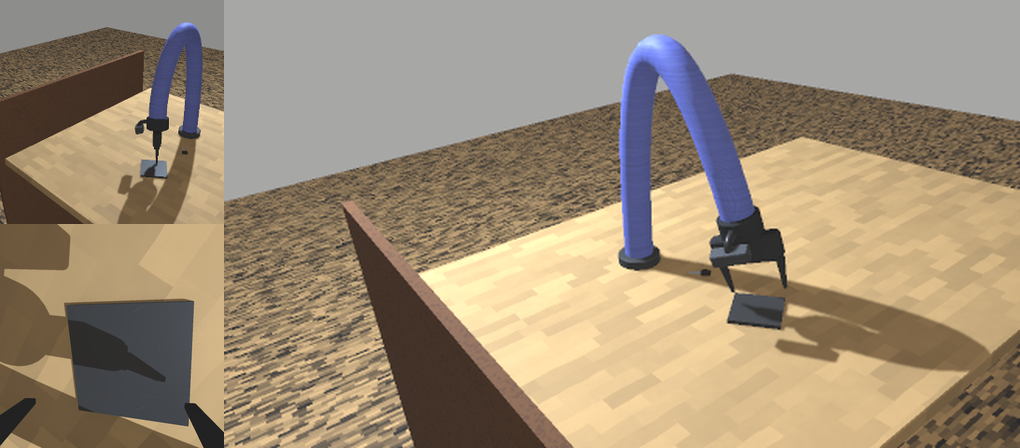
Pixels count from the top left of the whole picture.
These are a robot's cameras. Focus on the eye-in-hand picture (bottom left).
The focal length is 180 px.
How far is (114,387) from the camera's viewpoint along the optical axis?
14.2 centimetres

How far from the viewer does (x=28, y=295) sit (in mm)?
157

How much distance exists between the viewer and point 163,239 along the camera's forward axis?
0.112 m

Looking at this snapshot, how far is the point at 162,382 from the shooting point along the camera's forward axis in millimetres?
128

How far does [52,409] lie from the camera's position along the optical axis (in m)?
0.181

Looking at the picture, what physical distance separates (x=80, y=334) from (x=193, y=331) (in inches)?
3.28

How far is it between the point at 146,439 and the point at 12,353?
148 millimetres

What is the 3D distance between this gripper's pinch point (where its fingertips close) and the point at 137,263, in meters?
0.092

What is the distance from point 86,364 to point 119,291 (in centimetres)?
6.3

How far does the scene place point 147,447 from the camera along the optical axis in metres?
0.155

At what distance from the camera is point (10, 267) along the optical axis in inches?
6.15

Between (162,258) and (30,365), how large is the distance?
0.486 feet

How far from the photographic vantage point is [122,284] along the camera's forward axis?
128 millimetres

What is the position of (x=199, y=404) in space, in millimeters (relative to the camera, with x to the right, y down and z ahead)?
(66, 51, 130)

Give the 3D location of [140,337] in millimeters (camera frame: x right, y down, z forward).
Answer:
(20, 1, 125)

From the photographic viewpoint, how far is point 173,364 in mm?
122

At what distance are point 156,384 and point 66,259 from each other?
0.115 metres

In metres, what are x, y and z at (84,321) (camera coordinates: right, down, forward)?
(-0.021, -0.011, 0.137)

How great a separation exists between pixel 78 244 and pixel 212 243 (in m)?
0.090
